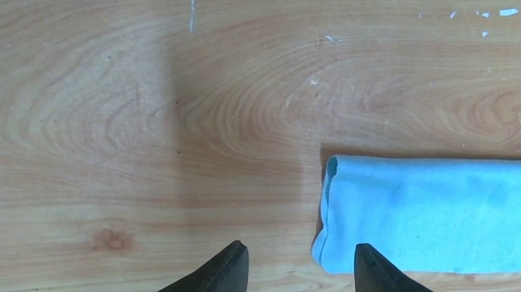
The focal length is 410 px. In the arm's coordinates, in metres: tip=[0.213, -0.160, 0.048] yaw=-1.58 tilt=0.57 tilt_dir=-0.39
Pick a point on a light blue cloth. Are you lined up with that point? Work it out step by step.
Light blue cloth: at (459, 216)
Where the gripper would land: (282, 209)
Offset right in the image ~ 0.091 m
Offset up in the image ~ -0.009 m
Image right, in the arm's axes = (cos(yaw), sin(yaw)) = (cos(-1.58), sin(-1.58)) = (-0.009, -1.000)
Image up, in the arm's axes = (-sin(yaw), cos(yaw)) = (1.000, -0.009)
Move = offset right * image right + offset up * image up = 0.091 * (-0.009, -1.000) + (-0.009) * (1.000, -0.009) = (-0.010, -0.091) m
Goal = tip + move = (0.213, -0.160) + (-0.010, -0.091) = (0.203, -0.251) m
Distance to move = sqrt((-0.010)**2 + (-0.091)**2) = 0.092 m
Lined up (within 0.02 m)? 0.092 >= 0.02, so no
